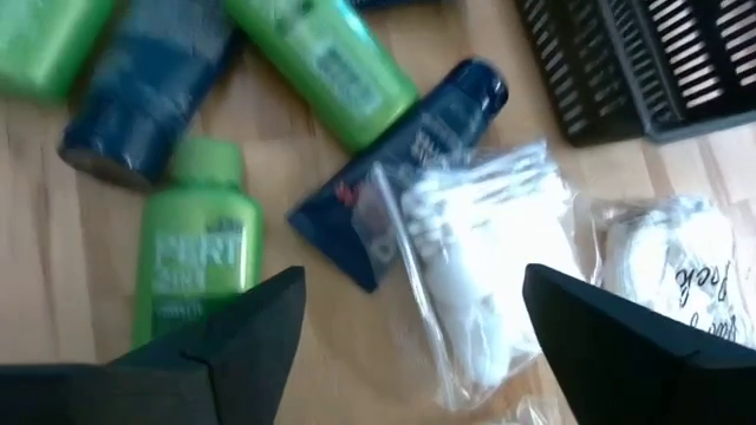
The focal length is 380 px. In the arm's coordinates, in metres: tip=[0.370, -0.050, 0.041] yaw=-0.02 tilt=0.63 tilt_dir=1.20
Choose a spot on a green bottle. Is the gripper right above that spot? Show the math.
Green bottle: pixel (194, 266)
Spot straight below the gripper: (383, 284)
Gap right in the image ≈ -0.065 m
Gap up in the image ≈ 0.004 m
Image right, in the arm's axes = (cos(yaw), sin(yaw)) = (cos(-0.02), sin(-0.02)) = (1.000, -0.020)
Image up, in the arm's axes = (-sin(yaw), cos(yaw)) = (0.020, 1.000)
Move = gap right · image right + gap up · image up = -0.065 · (1.000, -0.020) + 0.004 · (0.020, 1.000) = (-0.065, 0.005) m
Target = tip + move = (0.370, -0.050) + (-0.065, 0.005) = (0.305, -0.045) m
Length of the move = √((-0.065)² + 0.005²) = 0.065 m
Lined up (within 0.02 m)? 0.065 ≥ 0.02, so no
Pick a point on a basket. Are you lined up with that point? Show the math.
Basket: pixel (662, 59)
Spot straight below the gripper: (383, 284)
Gap right in the image ≈ 0.169 m
Gap up in the image ≈ 0.132 m
Image right, in the arm's axes = (cos(yaw), sin(yaw)) = (cos(-0.02), sin(-0.02)) = (1.000, -0.020)
Image up, in the arm's axes = (-sin(yaw), cos(yaw)) = (0.020, 1.000)
Move = gap right · image right + gap up · image up = 0.169 · (1.000, -0.020) + 0.132 · (0.020, 1.000) = (0.172, 0.129) m
Target = tip + move = (0.370, -0.050) + (0.172, 0.129) = (0.542, 0.079) m
Length of the move = √(0.172² + 0.129²) = 0.215 m
Lined up (within 0.02 m)? 0.215 ≥ 0.02, so no
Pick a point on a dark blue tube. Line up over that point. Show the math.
Dark blue tube: pixel (402, 154)
Spot straight below the gripper: (383, 284)
Gap right in the image ≈ 0.003 m
Gap up in the image ≈ 0.049 m
Image right, in the arm's axes = (cos(yaw), sin(yaw)) = (cos(-0.02), sin(-0.02)) = (1.000, -0.020)
Image up, in the arm's axes = (-sin(yaw), cos(yaw)) = (0.020, 1.000)
Move = gap right · image right + gap up · image up = 0.003 · (1.000, -0.020) + 0.049 · (0.020, 1.000) = (0.004, 0.049) m
Target = tip + move = (0.370, -0.050) + (0.004, 0.049) = (0.374, -0.001) m
Length of the move = √(0.004² + 0.049²) = 0.049 m
Lined up already (within 0.02 m)? 0.049 ≥ 0.02, so no
